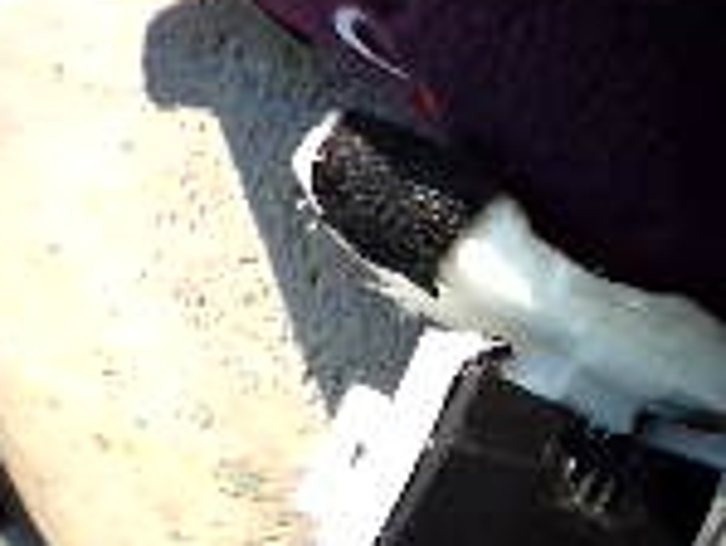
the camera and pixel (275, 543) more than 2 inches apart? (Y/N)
Y
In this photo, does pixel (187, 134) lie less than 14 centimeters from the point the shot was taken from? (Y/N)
Y
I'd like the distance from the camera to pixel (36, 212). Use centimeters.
12.2 centimeters
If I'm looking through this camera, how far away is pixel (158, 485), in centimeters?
11.9 centimeters
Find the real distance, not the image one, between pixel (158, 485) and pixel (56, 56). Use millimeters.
189 millimeters
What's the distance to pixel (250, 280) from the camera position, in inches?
3.9 inches
